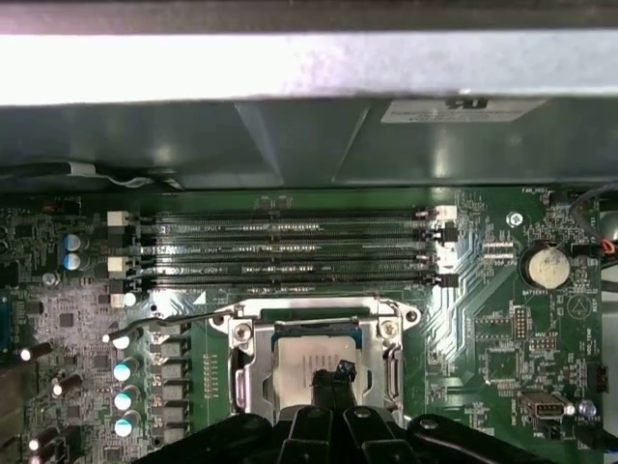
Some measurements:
(1) Looking at this photo, what's the depth of the cpu at x=294, y=378?
1. 0.095 meters
2. 0.051 meters
3. 0.180 meters
4. 0.027 meters
Solution: 3.
(2) How far back from the lens is the spot at x=167, y=90?
1. 0.038 meters
2. 0.009 meters
3. 0.024 meters
4. 0.015 meters
Solution: 1.
(3) Is the spot at x=90, y=193 nearer to the camera than the spot at x=232, y=164, or the other way round?
1. the spot at x=232, y=164
2. the spot at x=90, y=193
Solution: 1.
(4) Which is nearer in depth, the spot at x=326, y=375 or the spot at x=186, y=248?
1. the spot at x=326, y=375
2. the spot at x=186, y=248
Solution: 1.
(5) What's the depth of the spot at x=139, y=271 in this frame?
1. 0.179 meters
2. 0.353 meters
3. 0.696 meters
Solution: 1.
